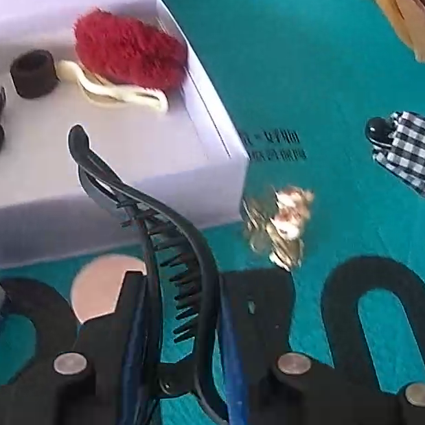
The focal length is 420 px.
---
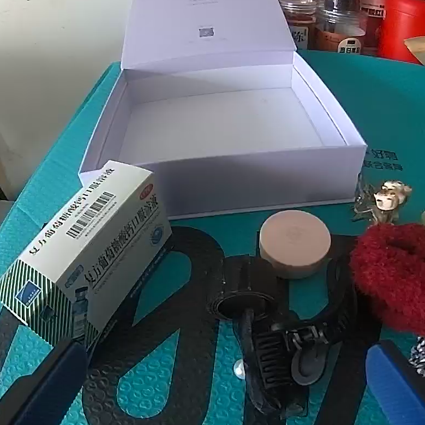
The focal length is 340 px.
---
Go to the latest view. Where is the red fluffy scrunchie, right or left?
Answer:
right
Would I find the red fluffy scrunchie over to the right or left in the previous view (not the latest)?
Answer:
left
